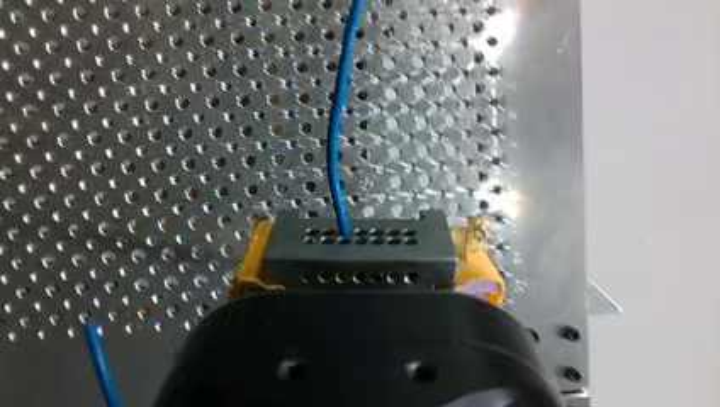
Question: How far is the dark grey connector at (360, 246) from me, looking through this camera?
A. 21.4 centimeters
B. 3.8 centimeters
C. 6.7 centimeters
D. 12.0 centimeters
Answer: D.

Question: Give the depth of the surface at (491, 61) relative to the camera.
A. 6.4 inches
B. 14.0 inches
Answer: B.

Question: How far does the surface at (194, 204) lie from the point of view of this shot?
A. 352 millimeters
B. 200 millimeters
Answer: A.

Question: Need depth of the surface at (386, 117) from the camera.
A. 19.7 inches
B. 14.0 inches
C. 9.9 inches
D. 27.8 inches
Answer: B.

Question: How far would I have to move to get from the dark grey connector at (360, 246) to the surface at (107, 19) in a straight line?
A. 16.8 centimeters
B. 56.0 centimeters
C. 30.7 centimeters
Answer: C.

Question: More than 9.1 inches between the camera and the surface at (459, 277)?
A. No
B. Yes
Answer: A.

